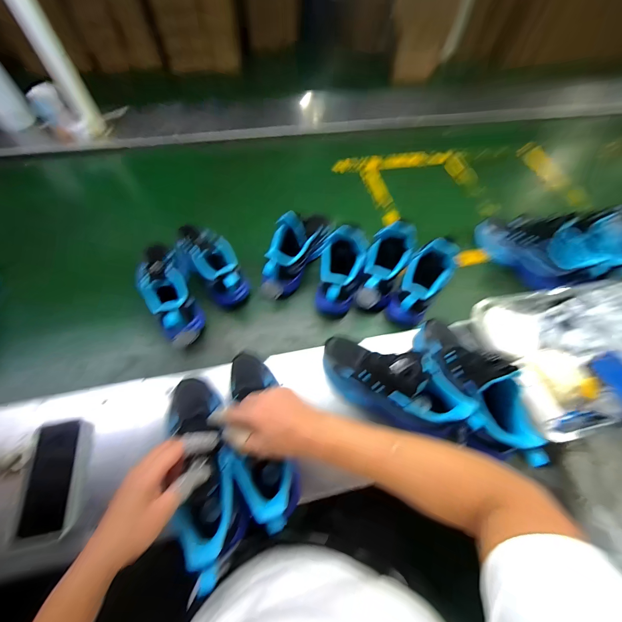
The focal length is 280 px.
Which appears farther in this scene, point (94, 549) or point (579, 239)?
point (579, 239)

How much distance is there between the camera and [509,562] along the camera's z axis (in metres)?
0.190

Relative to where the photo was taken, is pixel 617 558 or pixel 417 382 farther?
pixel 617 558

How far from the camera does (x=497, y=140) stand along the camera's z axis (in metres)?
1.204

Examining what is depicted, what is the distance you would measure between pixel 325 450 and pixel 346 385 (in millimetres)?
186

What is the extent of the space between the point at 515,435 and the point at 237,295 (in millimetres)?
529

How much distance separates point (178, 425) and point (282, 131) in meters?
1.066

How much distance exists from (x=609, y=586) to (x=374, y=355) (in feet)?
1.046

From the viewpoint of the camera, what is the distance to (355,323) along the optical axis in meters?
0.673

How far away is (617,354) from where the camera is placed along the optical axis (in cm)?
48.9

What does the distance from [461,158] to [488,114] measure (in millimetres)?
457

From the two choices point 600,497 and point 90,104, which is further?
point 90,104

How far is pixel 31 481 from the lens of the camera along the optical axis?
1.396ft

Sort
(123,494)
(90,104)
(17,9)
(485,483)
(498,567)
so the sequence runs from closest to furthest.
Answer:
(498,567) < (485,483) < (123,494) < (17,9) < (90,104)

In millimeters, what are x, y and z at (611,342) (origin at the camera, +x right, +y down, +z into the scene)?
(573, 60, 525)

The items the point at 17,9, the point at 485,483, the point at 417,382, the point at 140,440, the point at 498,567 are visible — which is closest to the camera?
the point at 498,567

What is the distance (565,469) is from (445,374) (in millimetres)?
566

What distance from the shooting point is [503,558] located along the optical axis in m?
0.195

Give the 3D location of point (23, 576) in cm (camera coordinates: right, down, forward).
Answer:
(-39.7, 36.7, 38.1)

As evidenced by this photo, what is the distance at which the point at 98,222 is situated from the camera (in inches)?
47.86

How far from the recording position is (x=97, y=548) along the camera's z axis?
10.21 inches

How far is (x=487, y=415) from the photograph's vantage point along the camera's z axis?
1.305 ft

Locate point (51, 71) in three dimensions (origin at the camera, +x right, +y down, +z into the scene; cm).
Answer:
(-68.5, -63.2, 72.7)
